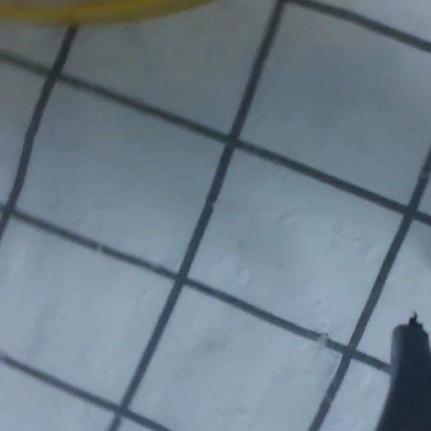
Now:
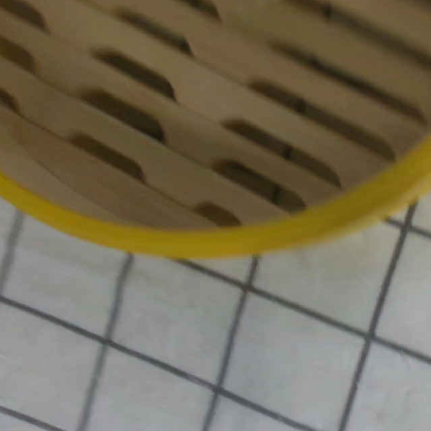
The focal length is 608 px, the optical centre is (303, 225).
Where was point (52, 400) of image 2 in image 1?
out of view
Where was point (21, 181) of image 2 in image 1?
out of view
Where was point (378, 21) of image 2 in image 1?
out of view
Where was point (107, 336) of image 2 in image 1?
out of view
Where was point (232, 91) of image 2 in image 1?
out of view
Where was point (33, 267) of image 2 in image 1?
out of view
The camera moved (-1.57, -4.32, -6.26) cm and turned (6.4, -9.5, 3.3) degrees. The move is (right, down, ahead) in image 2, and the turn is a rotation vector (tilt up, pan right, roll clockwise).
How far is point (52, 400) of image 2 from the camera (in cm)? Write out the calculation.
Same point in image 1: out of view, so can't triangulate
Depth by eye ≈ 25.7 cm
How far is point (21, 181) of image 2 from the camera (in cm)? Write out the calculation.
Same point in image 1: out of view, so can't triangulate
Depth by eye ≈ 18.5 cm
